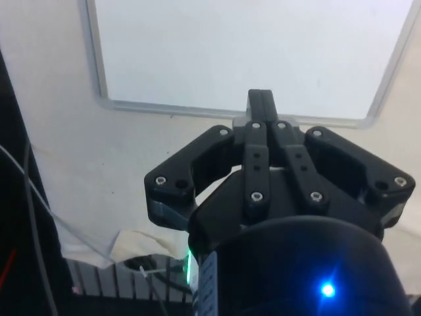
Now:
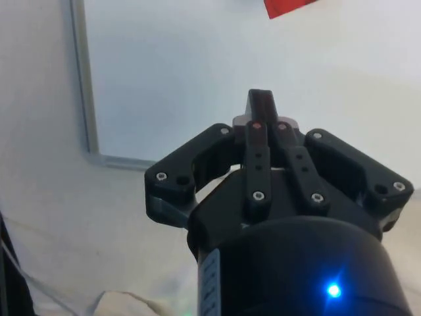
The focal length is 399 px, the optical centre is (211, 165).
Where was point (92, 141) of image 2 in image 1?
[103, 87]
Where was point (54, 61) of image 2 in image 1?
[73, 22]
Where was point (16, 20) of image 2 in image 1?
out of view
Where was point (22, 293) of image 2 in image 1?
[52, 236]
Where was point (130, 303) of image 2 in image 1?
[141, 241]
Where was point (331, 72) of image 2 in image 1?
[277, 20]
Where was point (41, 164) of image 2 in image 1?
[65, 110]
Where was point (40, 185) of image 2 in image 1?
[65, 129]
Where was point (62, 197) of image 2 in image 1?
[82, 140]
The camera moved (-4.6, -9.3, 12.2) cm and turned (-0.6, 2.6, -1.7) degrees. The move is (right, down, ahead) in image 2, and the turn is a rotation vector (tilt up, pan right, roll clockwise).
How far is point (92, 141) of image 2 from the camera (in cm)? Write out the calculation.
In image 1: (103, 87)
Lens distortion: small
Corrected for the turn = (103, 87) rotated by (0.6, -2.6, 1.7) degrees = (86, 78)
Parallax in y = 78 - 141 = -63 px
Pixels from centre = 78 - 165 = -87 px
Depth = (focal length × move down - pixels from centre × move ahead) / parallax = (399 × (-9.3) - (-87) × 12.2) / (-63) = (-3710.7 - (-1061.4)) / (-63) = -2649.3 / (-63) = 42.1 cm
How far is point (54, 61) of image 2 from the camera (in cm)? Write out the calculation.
In image 1: (73, 22)
Lens distortion: small
Corrected for the turn = (73, 22) rotated by (0.6, -2.6, 1.7) degrees = (56, 10)
Parallax in y = 10 - 61 = -51 px
Pixels from centre = 10 - 165 = -155 px
Depth = (focal length × move down - pixels from centre × move ahead) / parallax = (399 × (-9.3) - (-155) × 12.2) / (-51) = (-3710.7 - (-1891)) / (-51) = -1819.7 / (-51) = 35.7 cm
